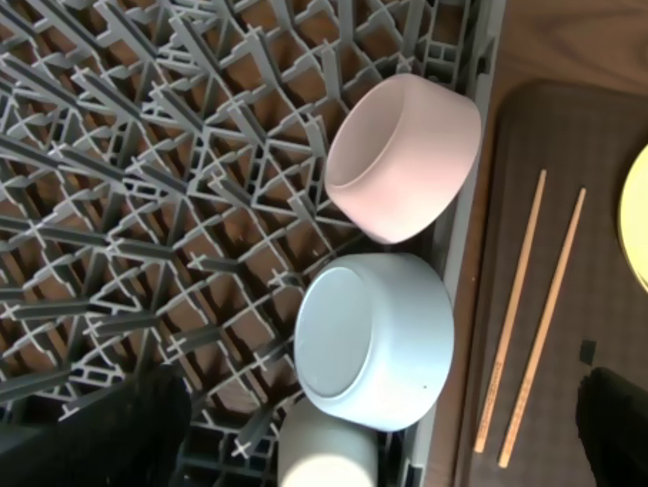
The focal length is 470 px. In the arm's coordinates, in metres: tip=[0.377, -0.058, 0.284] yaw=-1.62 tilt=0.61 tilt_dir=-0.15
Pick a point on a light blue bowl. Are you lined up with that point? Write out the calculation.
Light blue bowl: at (373, 340)
Spot straight below the gripper: (355, 334)
Error right in the image ≈ 0.010 m
Error up in the image ≈ -0.003 m
Image right, in the arm's axes = (cos(yaw), sin(yaw)) = (cos(-1.62), sin(-1.62)) = (-0.049, -0.999)
Image up, in the arm's axes = (-sin(yaw), cos(yaw)) = (0.999, -0.049)
Move = error right * image right + error up * image up = 0.010 * (-0.049, -0.999) + (-0.003) * (0.999, -0.049) = (-0.003, -0.010) m
Target = tip + move = (0.377, -0.058) + (-0.003, -0.010) = (0.374, -0.068) m
Distance to move = sqrt((-0.003)^2 + (-0.010)^2) = 0.010 m
Lined up (within 0.02 m)? 0.010 < 0.02, so yes
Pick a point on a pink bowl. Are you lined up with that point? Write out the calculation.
Pink bowl: at (403, 159)
Spot straight below the gripper: (355, 334)
Error right in the image ≈ 0.026 m
Error up in the image ≈ 0.101 m
Image right, in the arm's axes = (cos(yaw), sin(yaw)) = (cos(-1.62), sin(-1.62)) = (-0.049, -0.999)
Image up, in the arm's axes = (-sin(yaw), cos(yaw)) = (0.999, -0.049)
Move = error right * image right + error up * image up = 0.026 * (-0.049, -0.999) + 0.101 * (0.999, -0.049) = (0.100, -0.031) m
Target = tip + move = (0.377, -0.058) + (0.100, -0.031) = (0.477, -0.089) m
Distance to move = sqrt(0.100^2 + (-0.031)^2) = 0.105 m
Lined up (within 0.02 m)? 0.105 >= 0.02, so no
